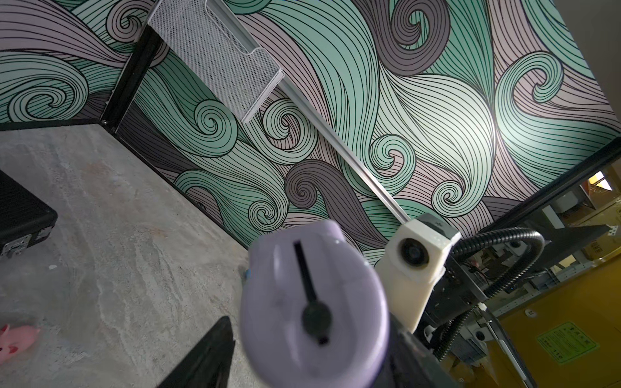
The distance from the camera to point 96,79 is five hundred twenty millimetres.
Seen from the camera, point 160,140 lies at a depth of six hundred forty-eight millimetres.
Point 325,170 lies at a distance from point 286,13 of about three hundred seventy-seven millimetres.
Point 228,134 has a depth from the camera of six hundred twenty-nine millimetres.
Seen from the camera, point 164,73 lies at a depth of five hundred seventy-eight millimetres.
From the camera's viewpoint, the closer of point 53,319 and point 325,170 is point 53,319.
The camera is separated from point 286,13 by five hundred sixteen millimetres.
